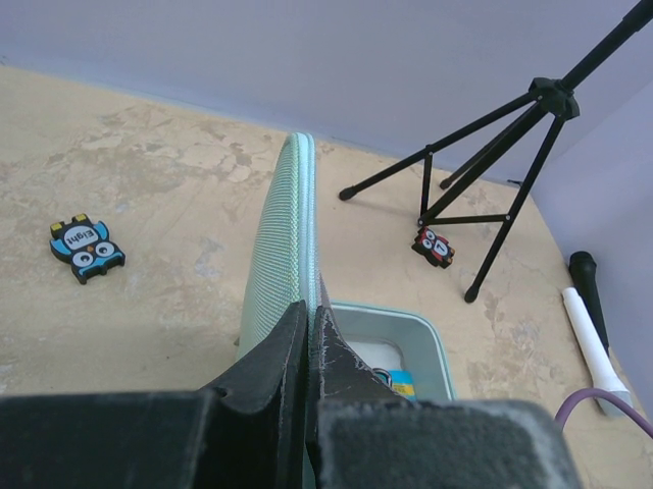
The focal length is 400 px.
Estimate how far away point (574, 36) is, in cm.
65.1
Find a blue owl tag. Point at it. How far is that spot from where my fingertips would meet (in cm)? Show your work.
Where the fingertips would meet: pixel (310, 313), depth ≈ 14.8 cm
Blue owl tag: pixel (87, 248), depth ≈ 41.0 cm
Forward = object depth - fingertip depth = 41.0 - 14.8 = 26.2 cm
Right of the fingertips ≈ -24.8 cm
Down from the fingertips ≈ -2.4 cm
Total distance = sqrt(forward^2 + right^2 + down^2) = sqrt(26.2^2 + (-24.8)^2 + (-2.4)^2) = 36.2 cm
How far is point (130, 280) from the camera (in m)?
0.430
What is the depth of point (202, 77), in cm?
60.2
